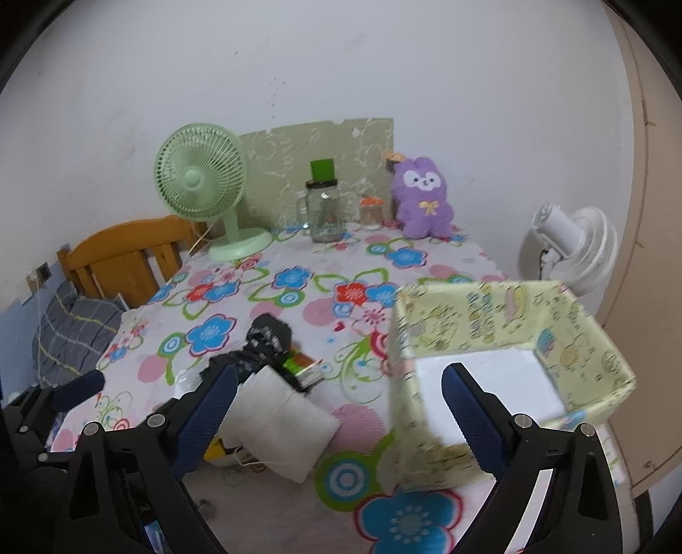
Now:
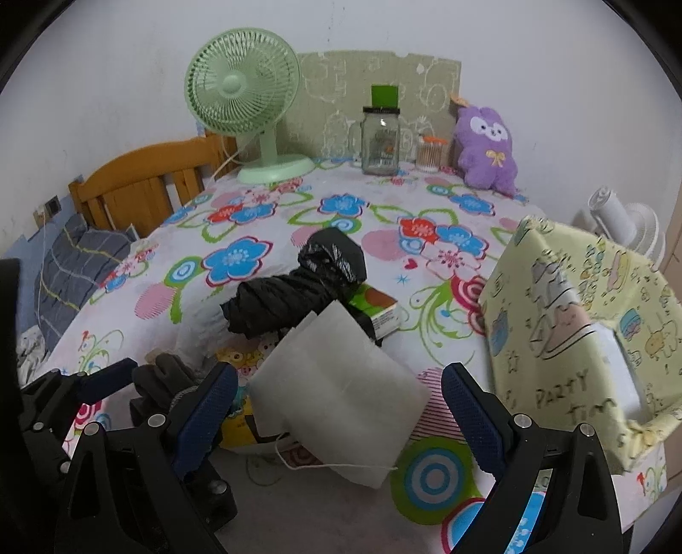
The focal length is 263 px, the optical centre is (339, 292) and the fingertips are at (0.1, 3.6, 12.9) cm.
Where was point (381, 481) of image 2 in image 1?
[304, 478]
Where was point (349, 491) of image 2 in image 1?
[288, 488]
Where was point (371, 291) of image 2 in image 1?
[299, 355]
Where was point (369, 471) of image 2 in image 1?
[293, 470]
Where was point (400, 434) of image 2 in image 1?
[315, 448]
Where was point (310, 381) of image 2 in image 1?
[250, 414]
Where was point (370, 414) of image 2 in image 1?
[289, 434]
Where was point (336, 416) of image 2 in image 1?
[266, 435]
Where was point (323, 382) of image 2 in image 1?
[257, 414]
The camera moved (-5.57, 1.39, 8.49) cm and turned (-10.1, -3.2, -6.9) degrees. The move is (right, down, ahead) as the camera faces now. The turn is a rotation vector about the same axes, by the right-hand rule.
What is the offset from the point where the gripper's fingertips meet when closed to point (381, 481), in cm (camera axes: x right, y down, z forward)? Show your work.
In image 1: (304, 478)
Lens distortion: too large to triangulate
Depth by eye ≈ 11.2 cm
Right of the camera ≈ 2.3 cm
Down from the camera ≈ 10.1 cm
From the fingertips = (right, down, depth) - fingertips = (2.3, 10.1, 11.2) - (0.1, 3.6, 12.9) = (2.2, 6.5, -1.7) cm
Between the fingers? no
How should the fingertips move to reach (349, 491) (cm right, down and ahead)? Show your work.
In image 1: (288, 488)
Lens distortion: too large to triangulate
Depth by eye ≈ 11.5 cm
Right of the camera ≈ 0.6 cm
Down from the camera ≈ 11.1 cm
From the fingertips = (right, down, depth) - fingertips = (0.6, 11.1, 11.5) - (0.1, 3.6, 12.9) = (0.5, 7.5, -1.4) cm
Between the fingers? no
